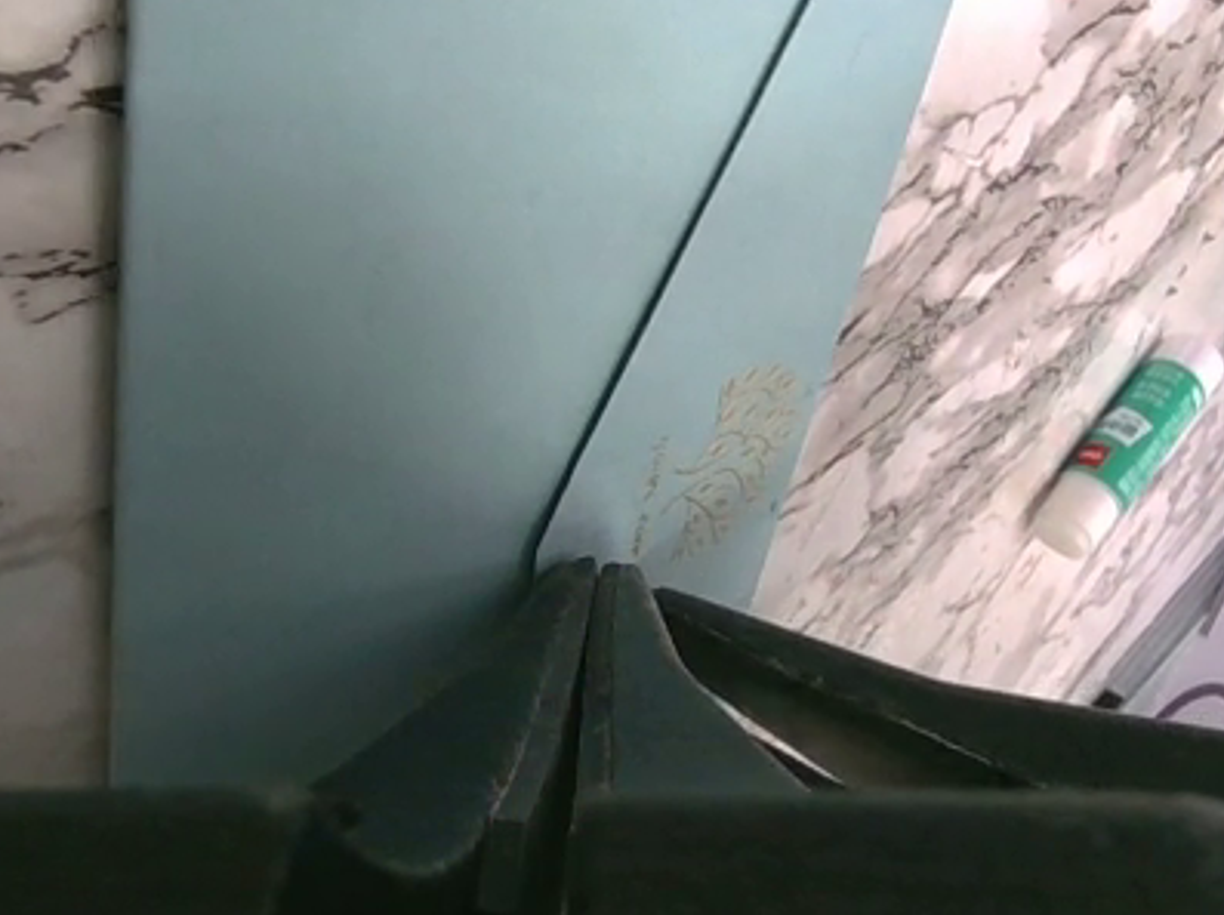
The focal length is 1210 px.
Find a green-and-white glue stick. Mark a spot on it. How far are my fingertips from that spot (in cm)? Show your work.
Where the fingertips would meet: at (590, 590), depth ≈ 14.9 cm
Green-and-white glue stick: at (1099, 485), depth ≈ 31.8 cm
Ahead = object depth − fingertip depth = 31.8 − 14.9 = 16.9 cm
Right of the fingertips ≈ 12.6 cm
Down from the fingertips ≈ -0.6 cm
Straight-line distance = √(ahead² + right² + down²) = √(16.9² + 12.6² + (-0.6)²) = 21.1 cm
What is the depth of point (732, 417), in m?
0.162
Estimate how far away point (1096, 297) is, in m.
0.281
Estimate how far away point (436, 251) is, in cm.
10.6
